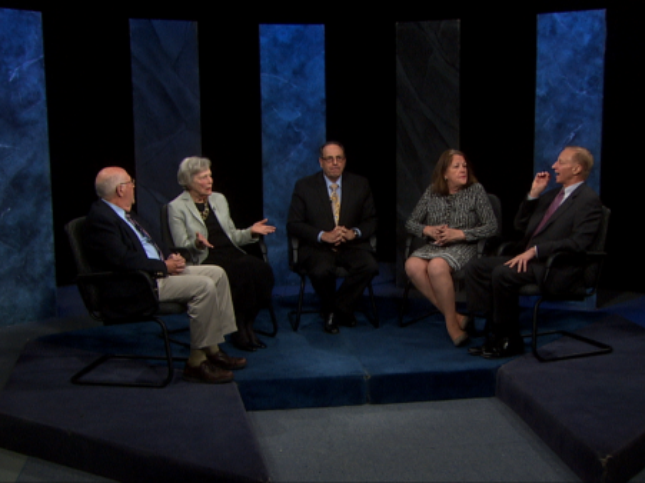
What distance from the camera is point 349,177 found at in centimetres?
505

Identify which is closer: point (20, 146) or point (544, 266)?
point (544, 266)

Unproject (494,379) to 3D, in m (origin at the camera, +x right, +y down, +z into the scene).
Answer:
(0.91, 0.73, 3.82)

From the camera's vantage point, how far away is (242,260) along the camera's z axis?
14.5 ft

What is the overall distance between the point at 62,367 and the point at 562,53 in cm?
405

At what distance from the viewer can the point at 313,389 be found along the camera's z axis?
12.1ft

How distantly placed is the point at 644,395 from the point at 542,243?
1063 millimetres

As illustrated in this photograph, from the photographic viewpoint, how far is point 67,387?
358cm

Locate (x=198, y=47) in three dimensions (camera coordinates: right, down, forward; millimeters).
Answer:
(-1064, -1659, 6243)

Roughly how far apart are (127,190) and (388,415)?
69.7 inches

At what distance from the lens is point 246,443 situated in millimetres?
2891

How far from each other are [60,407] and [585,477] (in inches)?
89.0

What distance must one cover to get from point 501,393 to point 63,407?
215cm

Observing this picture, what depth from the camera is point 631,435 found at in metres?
2.88

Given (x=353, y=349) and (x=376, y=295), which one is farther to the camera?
(x=376, y=295)

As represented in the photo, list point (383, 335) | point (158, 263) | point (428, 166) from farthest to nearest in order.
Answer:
point (428, 166) → point (383, 335) → point (158, 263)

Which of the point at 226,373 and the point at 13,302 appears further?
the point at 13,302

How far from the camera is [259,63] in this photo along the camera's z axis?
6.64 meters

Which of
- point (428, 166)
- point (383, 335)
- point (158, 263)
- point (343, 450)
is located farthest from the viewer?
point (428, 166)

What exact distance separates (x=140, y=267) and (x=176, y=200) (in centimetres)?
88

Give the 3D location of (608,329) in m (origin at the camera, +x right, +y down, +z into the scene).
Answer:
(1.79, 0.55, 4.50)

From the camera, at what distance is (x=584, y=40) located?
17.3ft

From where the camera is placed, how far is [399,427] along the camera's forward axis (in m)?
3.41
